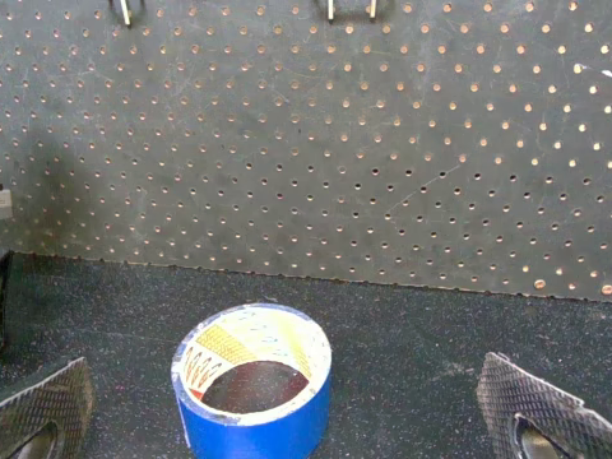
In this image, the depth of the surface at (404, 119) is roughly 31.4 centimeters.
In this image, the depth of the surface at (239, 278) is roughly 38.3 centimeters.
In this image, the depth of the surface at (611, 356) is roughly 30.4 centimeters.
